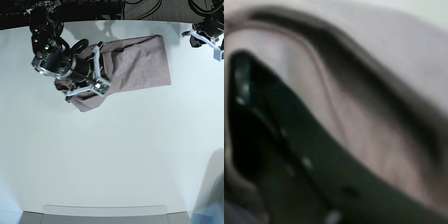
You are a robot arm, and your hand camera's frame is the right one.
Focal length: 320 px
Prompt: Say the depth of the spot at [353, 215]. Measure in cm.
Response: 5.8 cm

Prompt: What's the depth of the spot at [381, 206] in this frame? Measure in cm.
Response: 6.2 cm

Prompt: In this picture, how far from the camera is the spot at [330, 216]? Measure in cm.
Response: 5.9 cm

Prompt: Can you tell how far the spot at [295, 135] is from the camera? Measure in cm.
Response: 7.4 cm

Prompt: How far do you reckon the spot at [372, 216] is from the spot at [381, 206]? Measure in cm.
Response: 0.4 cm

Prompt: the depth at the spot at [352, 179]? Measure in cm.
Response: 6.6 cm

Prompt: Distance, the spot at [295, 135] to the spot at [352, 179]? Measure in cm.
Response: 1.6 cm

